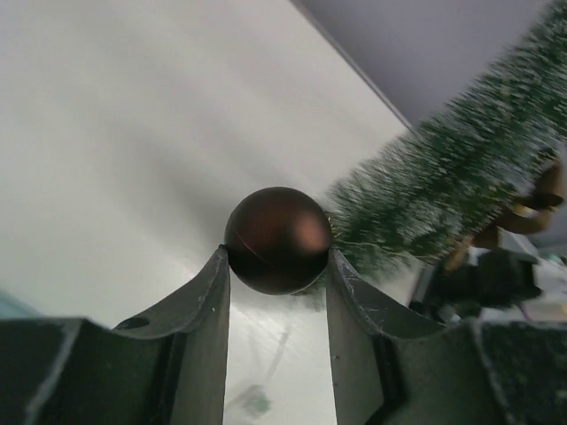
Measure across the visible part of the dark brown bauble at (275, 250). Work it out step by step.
Real size ~ 4.6 cm
Opposite edges: (265, 293), (290, 187)
Apparent size = sqrt((290 - 265)**2 + (293 - 187)**2) = 109 px
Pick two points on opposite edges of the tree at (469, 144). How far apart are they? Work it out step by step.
Real size ~ 8.3 cm
Opposite edges: (441, 111), (513, 197)
Apparent size = sqrt((513 - 441)**2 + (197 - 111)**2) = 112 px
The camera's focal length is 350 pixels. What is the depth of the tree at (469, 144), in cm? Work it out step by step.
Distance from the camera = focal length * real size / apparent size = 350 * 8.3 / 112 = 25.9 cm
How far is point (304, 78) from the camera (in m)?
0.594
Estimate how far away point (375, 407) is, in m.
0.068
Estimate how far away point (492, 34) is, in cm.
58.8
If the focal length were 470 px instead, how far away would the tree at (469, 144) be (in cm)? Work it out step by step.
Distance from the camera = focal length * real size / apparent size = 470 * 8.3 / 112 = 34.8 cm
